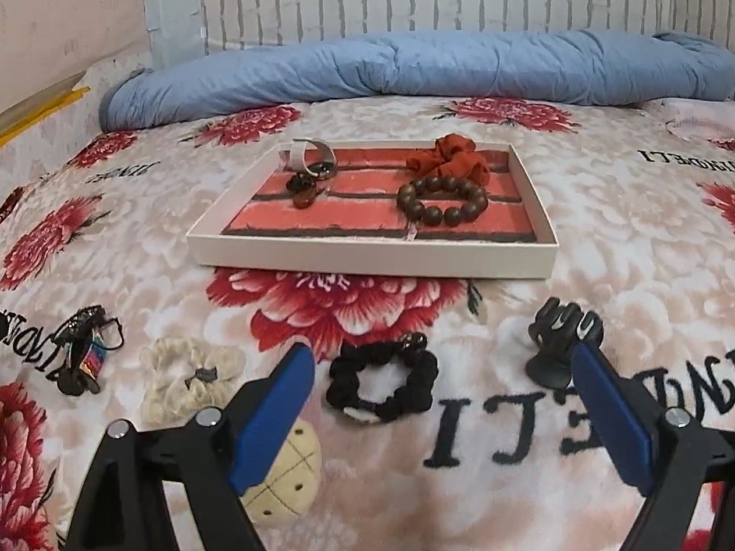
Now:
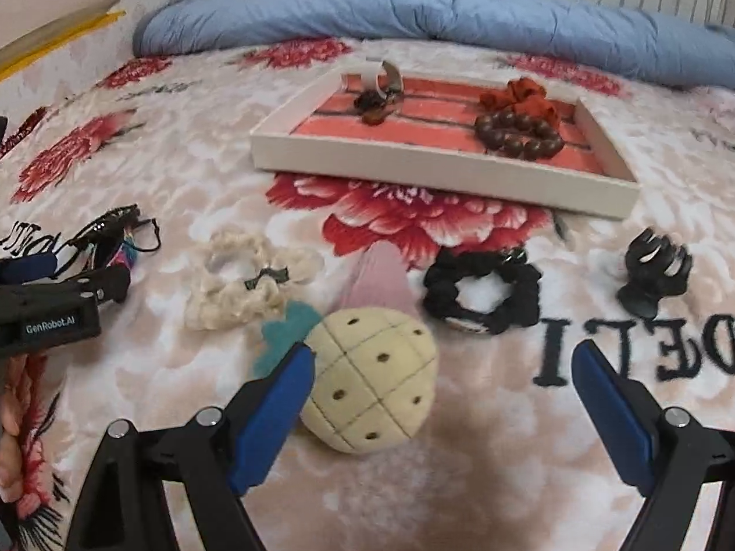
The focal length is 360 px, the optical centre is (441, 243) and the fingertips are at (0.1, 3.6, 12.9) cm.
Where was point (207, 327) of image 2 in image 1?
[156, 421]
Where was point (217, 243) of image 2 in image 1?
[161, 347]
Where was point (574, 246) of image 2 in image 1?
[486, 318]
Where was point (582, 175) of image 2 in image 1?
[495, 244]
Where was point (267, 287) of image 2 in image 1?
[197, 389]
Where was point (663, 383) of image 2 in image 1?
[568, 456]
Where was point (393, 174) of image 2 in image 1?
[313, 265]
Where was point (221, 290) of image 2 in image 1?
[168, 387]
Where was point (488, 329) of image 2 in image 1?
[380, 419]
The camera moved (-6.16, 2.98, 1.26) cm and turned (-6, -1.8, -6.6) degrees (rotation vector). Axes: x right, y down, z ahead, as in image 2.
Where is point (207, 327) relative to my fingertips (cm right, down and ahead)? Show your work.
Same point in image 1: (156, 421)
Lens distortion: too large to triangulate
Depth ≈ 14.6 cm
Right of the camera ≈ -11.6 cm
Down from the camera ≈ 4.2 cm
Offset = (right, down, depth) - fingertips = (-11.6, 4.2, 14.6) - (0.1, 3.6, 12.9) = (-11.7, 0.6, 1.7) cm
Between the fingers? no
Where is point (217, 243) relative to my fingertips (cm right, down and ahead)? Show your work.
Same point in image 1: (161, 347)
Lens distortion: too large to triangulate
Depth ≈ 18.0 cm
Right of the camera ≈ -13.1 cm
Down from the camera ≈ 0.0 cm
Offset = (right, down, depth) - fingertips = (-13.1, 0.0, 18.0) - (0.1, 3.6, 12.9) = (-13.2, -3.6, 5.1) cm
Between the fingers? no
